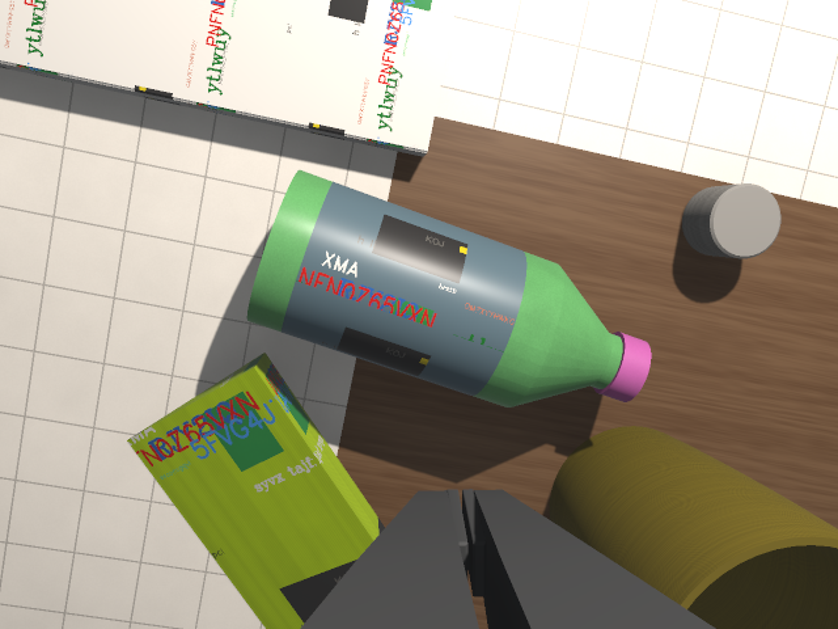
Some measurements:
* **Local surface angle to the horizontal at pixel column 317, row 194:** 52 degrees
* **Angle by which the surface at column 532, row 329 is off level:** 8 degrees
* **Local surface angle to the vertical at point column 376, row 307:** 78 degrees
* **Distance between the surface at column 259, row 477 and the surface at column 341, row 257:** 0.121 m
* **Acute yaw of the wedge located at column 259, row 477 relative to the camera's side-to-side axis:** 58 degrees
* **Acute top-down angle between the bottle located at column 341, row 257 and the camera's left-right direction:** 20 degrees
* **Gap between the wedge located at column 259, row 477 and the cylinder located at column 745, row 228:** 0.207 m
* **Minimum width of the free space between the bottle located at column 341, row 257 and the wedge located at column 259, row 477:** 0.019 m
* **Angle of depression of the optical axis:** 81 degrees
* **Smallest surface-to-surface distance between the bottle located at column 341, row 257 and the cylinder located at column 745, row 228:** 0.056 m
